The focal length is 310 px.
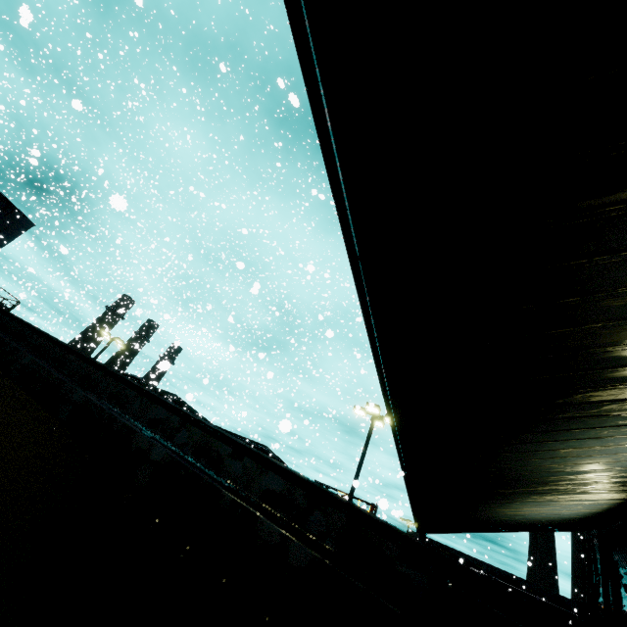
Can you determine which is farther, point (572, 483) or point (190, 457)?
point (572, 483)

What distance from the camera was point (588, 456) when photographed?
596 cm

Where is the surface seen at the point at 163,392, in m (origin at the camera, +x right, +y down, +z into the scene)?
(-32.53, 17.06, 67.81)

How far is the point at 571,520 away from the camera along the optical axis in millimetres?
10477

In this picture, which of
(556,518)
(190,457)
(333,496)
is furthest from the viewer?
(556,518)

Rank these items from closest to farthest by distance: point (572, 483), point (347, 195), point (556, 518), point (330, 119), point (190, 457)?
1. point (190, 457)
2. point (330, 119)
3. point (347, 195)
4. point (572, 483)
5. point (556, 518)

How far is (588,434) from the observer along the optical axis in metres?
5.21

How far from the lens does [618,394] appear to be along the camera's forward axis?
4.21 m

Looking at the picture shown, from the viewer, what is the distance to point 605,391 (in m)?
4.16

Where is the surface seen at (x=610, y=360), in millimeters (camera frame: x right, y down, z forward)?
(3445, 539, 3633)

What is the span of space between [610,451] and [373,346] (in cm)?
562

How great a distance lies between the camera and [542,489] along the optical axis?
773 centimetres

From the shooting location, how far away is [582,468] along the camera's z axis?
21.4 ft

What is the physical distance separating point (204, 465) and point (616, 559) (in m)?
15.9

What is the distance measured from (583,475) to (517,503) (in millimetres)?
2661

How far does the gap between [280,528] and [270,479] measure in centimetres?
14

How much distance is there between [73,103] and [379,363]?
6.30 meters

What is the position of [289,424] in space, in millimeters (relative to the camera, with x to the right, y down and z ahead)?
(-265, 1225, 3455)

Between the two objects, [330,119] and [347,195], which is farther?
[347,195]

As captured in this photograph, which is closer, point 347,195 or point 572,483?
point 347,195

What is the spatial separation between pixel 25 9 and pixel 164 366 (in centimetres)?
385

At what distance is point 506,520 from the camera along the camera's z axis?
10703 millimetres

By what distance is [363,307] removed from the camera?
10.4ft
